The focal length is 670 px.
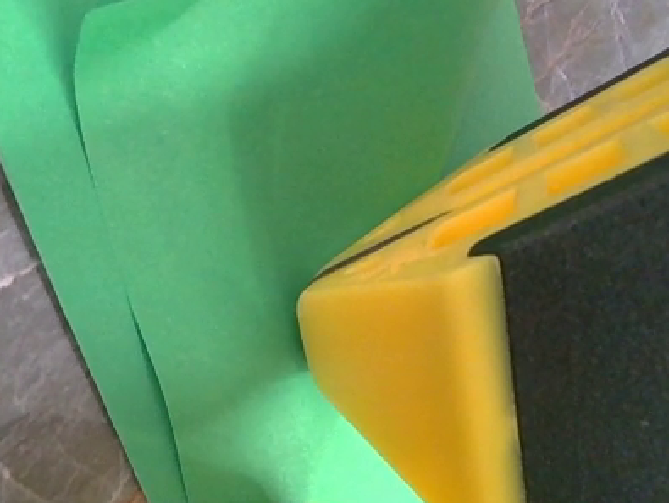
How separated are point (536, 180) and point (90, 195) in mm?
50

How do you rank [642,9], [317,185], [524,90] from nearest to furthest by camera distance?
1. [317,185]
2. [524,90]
3. [642,9]

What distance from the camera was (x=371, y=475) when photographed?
10.3 cm

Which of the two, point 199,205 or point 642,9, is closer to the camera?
point 199,205

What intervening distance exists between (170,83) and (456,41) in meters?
0.053

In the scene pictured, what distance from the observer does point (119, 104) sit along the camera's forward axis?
78 mm

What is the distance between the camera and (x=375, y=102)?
0.102 metres

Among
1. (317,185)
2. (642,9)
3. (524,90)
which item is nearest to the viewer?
(317,185)

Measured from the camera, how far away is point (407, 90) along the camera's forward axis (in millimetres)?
106

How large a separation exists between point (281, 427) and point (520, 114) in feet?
0.236

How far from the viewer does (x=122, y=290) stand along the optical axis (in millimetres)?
79

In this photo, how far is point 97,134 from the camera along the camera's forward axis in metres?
0.077

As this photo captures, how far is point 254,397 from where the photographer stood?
0.295ft

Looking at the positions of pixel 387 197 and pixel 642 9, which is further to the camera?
pixel 642 9

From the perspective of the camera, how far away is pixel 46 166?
74mm

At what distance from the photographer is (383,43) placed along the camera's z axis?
0.103 m

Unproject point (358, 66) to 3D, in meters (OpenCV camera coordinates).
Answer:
(0.003, -0.027, 0.100)

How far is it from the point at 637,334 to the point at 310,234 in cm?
4.9

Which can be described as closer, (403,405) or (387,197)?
(403,405)

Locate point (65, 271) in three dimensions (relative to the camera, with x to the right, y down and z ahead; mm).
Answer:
(-31, 2, 75)

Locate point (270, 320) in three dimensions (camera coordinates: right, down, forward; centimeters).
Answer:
(-0.9, 1.0, 9.1)

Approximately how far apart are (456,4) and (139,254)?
6.8cm

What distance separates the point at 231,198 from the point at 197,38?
0.020 metres
